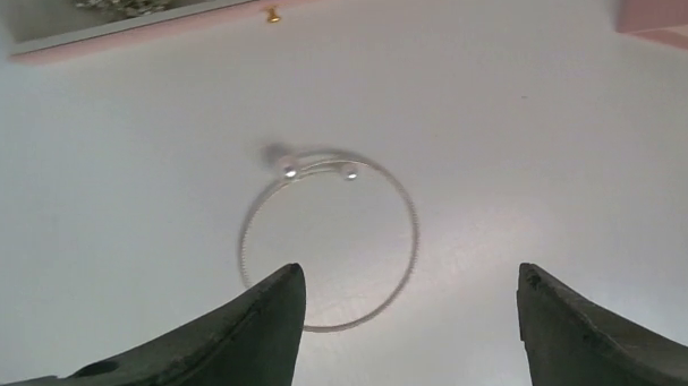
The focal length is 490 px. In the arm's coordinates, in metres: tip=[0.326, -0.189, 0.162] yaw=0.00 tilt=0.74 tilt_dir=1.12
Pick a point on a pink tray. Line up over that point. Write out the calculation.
Pink tray: pixel (159, 27)
Spot straight below the gripper: (318, 192)
Offset right in the picture ≈ -0.073 m
Offset up in the picture ≈ 0.087 m
Picture right, in the arm's axes = (cos(yaw), sin(yaw)) = (cos(0.00), sin(0.00)) = (1.000, 0.000)
Picture up, in the arm's axes = (-sin(yaw), cos(yaw)) = (0.000, 1.000)
Move = offset right · picture right + offset up · picture up = -0.073 · (1.000, 0.000) + 0.087 · (0.000, 1.000) = (-0.073, 0.087) m
Target = tip + move = (0.326, -0.189) + (-0.073, 0.087) = (0.253, -0.102) m
Distance to move = √((-0.073)² + 0.087²) = 0.114 m
Lined up to begin with (within 0.02 m)? 0.114 ≥ 0.02, so no
